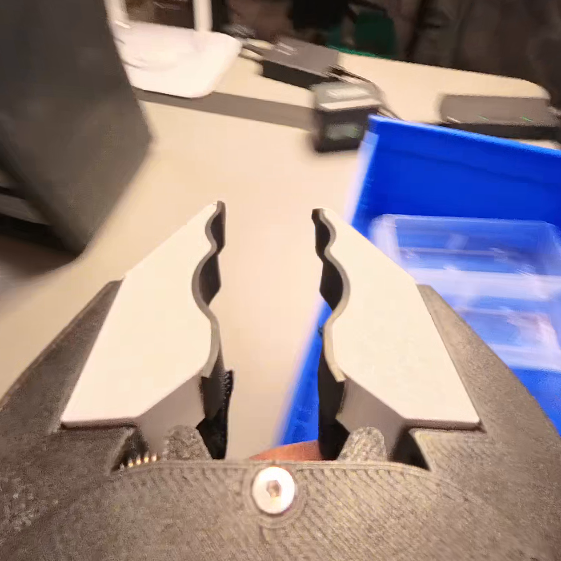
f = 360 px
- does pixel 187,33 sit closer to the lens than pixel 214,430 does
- No.
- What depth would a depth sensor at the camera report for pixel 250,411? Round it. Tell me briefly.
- Pixel 250,411 has a depth from the camera of 28 cm.
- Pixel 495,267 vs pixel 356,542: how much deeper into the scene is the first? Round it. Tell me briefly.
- The additional distance from the camera to pixel 495,267, beyond pixel 356,542, is 28 cm.
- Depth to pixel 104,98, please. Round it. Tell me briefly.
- From the viewpoint of this photo, pixel 104,98 is 30 cm away.
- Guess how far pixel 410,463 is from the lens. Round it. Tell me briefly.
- Pixel 410,463 sits 7 cm from the camera.
